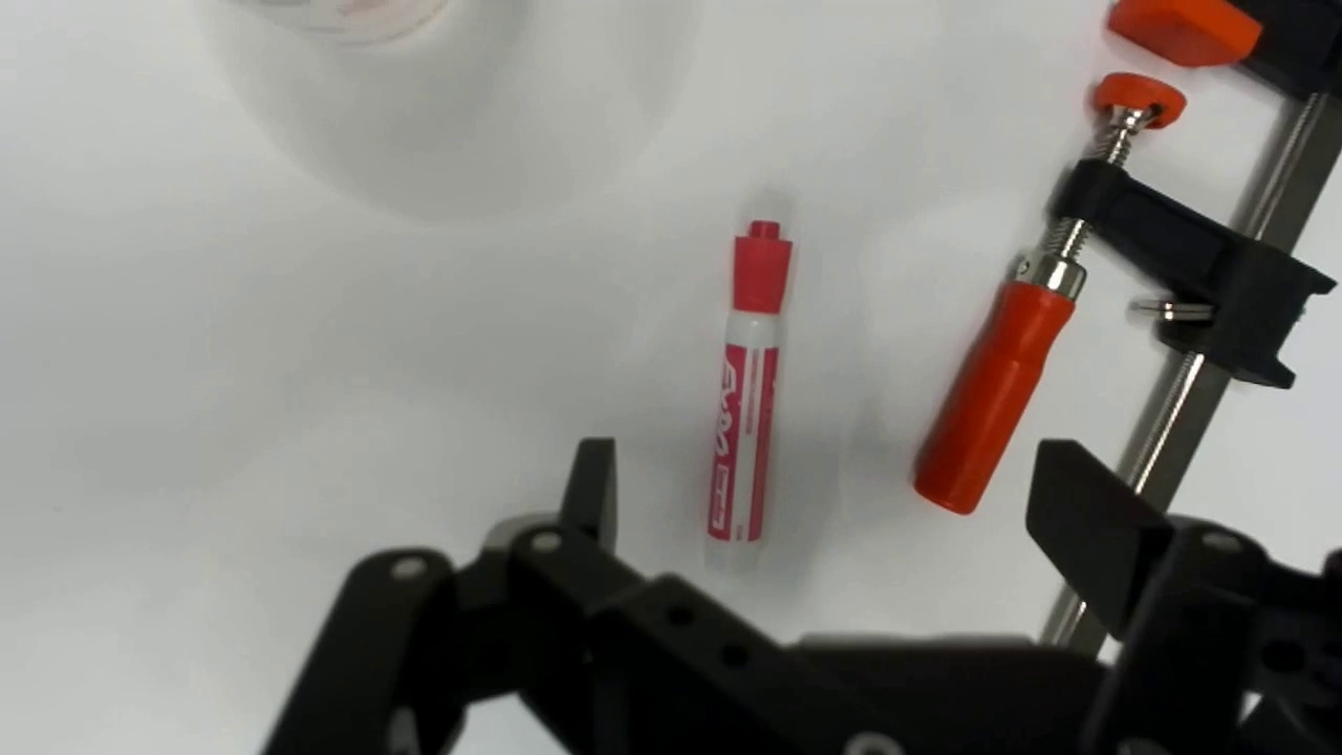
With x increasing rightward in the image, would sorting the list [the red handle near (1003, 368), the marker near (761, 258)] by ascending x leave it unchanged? No
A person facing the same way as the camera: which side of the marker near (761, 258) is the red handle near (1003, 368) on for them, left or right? Right
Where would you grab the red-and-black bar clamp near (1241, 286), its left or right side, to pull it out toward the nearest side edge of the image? Right
